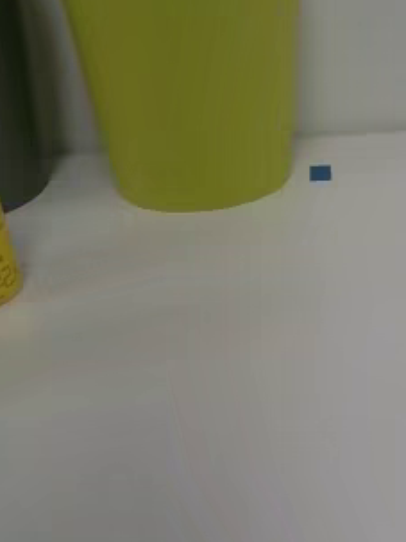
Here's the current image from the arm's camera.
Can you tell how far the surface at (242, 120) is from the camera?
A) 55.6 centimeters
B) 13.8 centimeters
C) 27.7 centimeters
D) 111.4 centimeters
A) 55.6 centimeters
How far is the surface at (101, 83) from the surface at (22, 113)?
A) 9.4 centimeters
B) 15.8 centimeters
A) 9.4 centimeters
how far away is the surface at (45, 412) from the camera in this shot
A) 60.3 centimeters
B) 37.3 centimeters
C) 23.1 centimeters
B) 37.3 centimeters
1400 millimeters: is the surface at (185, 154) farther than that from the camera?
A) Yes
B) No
B) No
